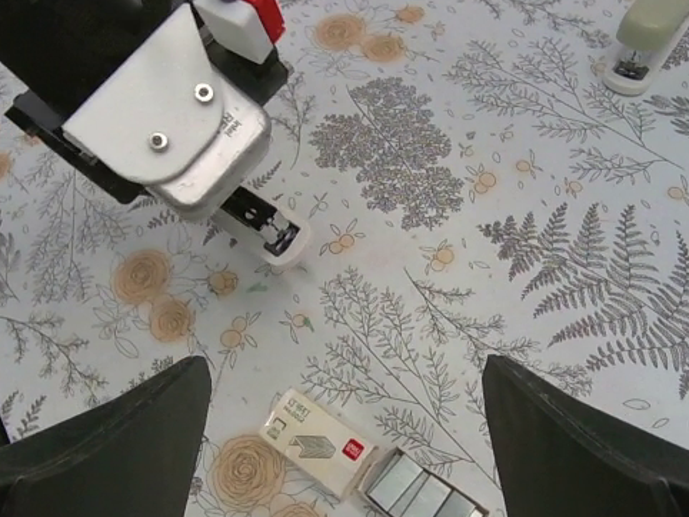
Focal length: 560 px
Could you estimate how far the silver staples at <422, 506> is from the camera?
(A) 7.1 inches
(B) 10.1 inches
(B) 10.1 inches
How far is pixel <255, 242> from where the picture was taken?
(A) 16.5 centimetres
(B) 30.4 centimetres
(B) 30.4 centimetres
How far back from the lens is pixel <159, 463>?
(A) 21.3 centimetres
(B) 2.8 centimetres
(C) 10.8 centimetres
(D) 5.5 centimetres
(C) 10.8 centimetres
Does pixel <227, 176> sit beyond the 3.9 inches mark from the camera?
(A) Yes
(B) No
(A) Yes
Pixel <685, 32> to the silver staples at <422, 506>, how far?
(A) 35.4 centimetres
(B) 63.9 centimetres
(A) 35.4 centimetres
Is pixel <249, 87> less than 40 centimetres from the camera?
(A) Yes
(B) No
(A) Yes
